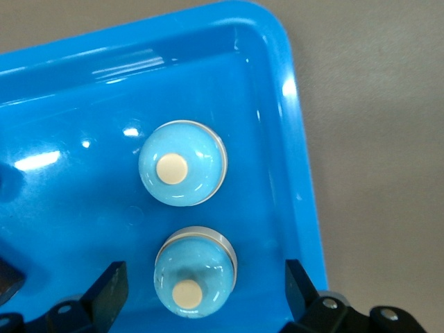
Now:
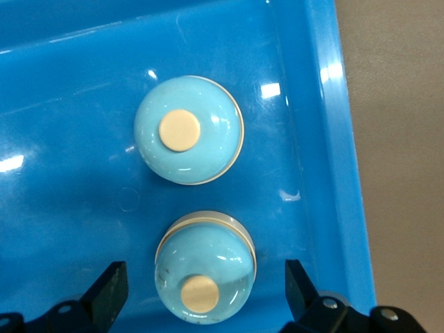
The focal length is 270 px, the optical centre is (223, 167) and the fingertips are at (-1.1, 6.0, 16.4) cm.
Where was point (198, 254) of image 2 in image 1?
[187, 262]
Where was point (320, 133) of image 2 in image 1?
[284, 159]
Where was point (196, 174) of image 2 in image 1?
[187, 199]
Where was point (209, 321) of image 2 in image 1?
[195, 316]
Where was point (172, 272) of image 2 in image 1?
[166, 276]
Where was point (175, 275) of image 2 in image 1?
[168, 279]
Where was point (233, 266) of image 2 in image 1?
[215, 272]
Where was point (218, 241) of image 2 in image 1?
[205, 252]
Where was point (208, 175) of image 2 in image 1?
[198, 199]
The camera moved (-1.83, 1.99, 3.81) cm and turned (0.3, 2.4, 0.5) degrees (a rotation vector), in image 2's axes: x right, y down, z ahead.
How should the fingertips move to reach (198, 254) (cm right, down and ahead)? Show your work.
Same point in image 1: (187, 262)
Lens distortion: small
With the camera's turn undone = (187, 262) rotated by (-0.3, -2.4, -0.5) degrees = (176, 265)
Disparity in x = 176 - 198 = -22 px
Pixels from centre = 176 - 223 = -47 px
Depth = (focal length * move right - pixels from centre * move ahead) / disparity = (270 * (-1.83) - (-47) * 3.81) / (-22) = (-494.1 - (-179.07)) / (-22) = -315.03 / (-22) = 14.3 cm
Right of the camera = (x - centre x) * depth / focal length = (198 - 223) * 14.3 / 270 = -1.3 cm
Down from the camera = (y - centre y) * depth / focal length = (254 - 167) * 14.3 / 270 = 4.6 cm
From the fingertips = (right, down, depth) - fingertips = (-1.3, 4.6, 14.3) - (-1.1, 6.0, 16.4) = (-0.2, -1.4, -2.1) cm
Between the fingers? maybe
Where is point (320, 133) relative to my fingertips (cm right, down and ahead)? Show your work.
Same point in image 1: (284, 159)
Lens distortion: small
With the camera's turn undone = (284, 159) rotated by (-0.3, -2.4, -0.5) degrees = (272, 160)
Disparity in x = 272 - 320 = -48 px
Pixels from centre = 272 - 223 = 49 px
Depth = (focal length * move right - pixels from centre * move ahead) / disparity = (270 * (-1.83) - 49 * 3.81) / (-48) = (-494.1 - 186.69) / (-48) = -680.79 / (-48) = 14.2 cm
Right of the camera = (x - centre x) * depth / focal length = (320 - 223) * 14.2 / 270 = 5.1 cm
Down from the camera = (y - centre y) * depth / focal length = (133 - 167) * 14.2 / 270 = -1.8 cm
From the fingertips = (right, down, depth) - fingertips = (5.1, -1.8, 14.2) - (-1.1, 6.0, 16.4) = (6.2, -7.8, -2.2) cm
Between the fingers? no
